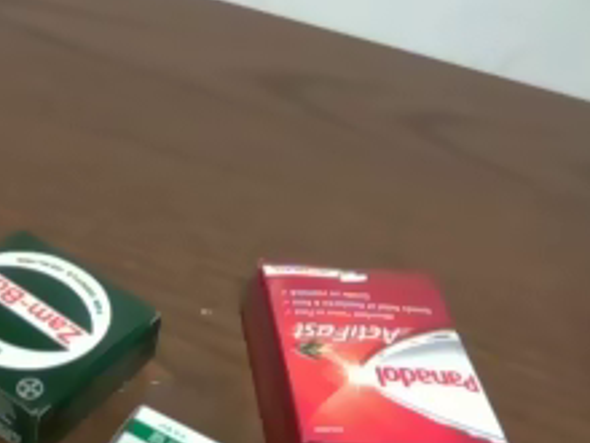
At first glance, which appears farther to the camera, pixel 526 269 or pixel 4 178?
pixel 526 269

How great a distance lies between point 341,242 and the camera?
40.4 centimetres

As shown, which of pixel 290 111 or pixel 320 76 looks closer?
pixel 290 111

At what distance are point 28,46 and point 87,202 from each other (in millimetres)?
147

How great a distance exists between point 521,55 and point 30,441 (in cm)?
44.3

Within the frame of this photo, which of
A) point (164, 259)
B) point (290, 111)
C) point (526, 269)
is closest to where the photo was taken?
point (164, 259)

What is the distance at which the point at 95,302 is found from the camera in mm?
294

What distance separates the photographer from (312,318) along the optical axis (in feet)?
1.02

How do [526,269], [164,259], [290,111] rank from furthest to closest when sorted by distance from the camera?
1. [290,111]
2. [526,269]
3. [164,259]

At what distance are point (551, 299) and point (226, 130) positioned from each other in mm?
181

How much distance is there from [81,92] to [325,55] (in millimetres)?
176

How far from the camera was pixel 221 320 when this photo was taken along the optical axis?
340 millimetres

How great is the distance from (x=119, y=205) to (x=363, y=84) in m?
0.21

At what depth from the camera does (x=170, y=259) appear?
1.191 ft

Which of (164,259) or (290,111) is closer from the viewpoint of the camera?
(164,259)

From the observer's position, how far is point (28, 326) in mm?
274

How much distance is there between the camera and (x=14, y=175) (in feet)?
1.26

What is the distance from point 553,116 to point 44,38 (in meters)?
0.32

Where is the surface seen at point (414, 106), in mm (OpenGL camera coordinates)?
(70, 69, -538)

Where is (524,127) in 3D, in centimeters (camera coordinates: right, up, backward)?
(13.8, 5.7, -55.2)

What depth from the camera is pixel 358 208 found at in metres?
0.43

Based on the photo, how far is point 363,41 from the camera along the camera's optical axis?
600mm

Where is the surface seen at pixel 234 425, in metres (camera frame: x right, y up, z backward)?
(-0.021, -0.070, -0.298)
